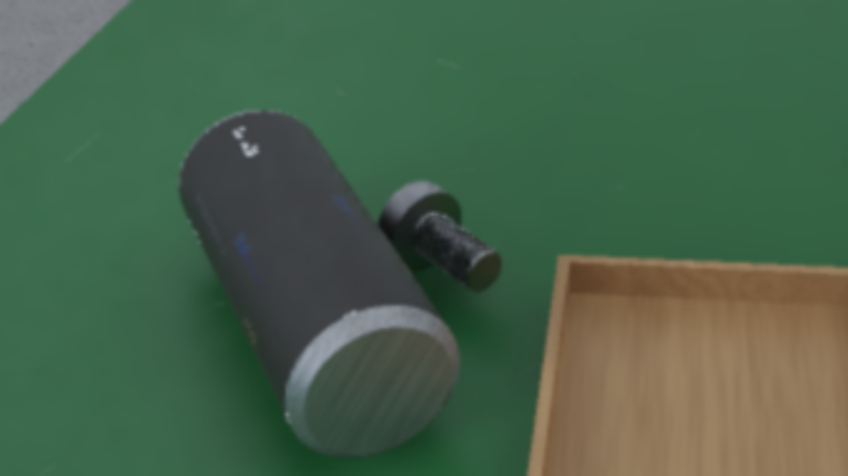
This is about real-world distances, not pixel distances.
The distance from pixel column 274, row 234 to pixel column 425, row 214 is 7 cm.
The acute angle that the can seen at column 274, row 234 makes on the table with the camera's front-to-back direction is 20°.
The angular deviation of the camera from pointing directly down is 56°.
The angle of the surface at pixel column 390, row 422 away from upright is 0°.
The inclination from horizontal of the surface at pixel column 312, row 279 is 19°.
